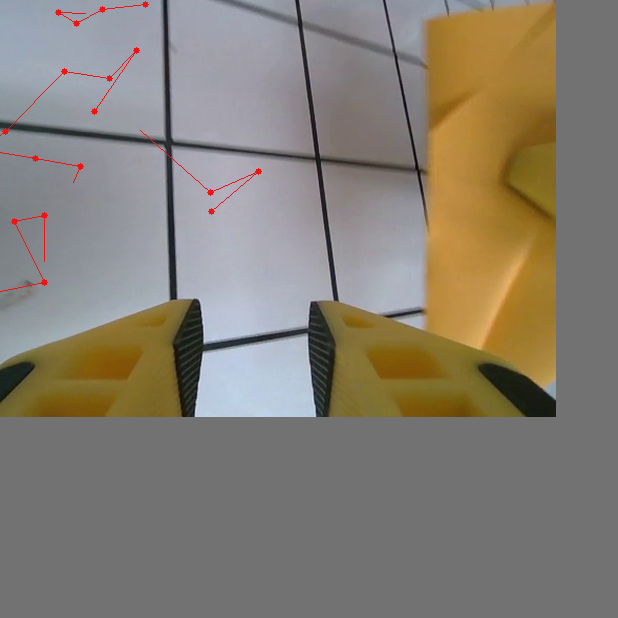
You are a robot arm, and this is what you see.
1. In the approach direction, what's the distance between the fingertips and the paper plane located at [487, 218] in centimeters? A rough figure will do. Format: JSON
{"estimate_cm": 7}
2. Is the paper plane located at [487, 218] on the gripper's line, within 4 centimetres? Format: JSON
{"estimate": false}
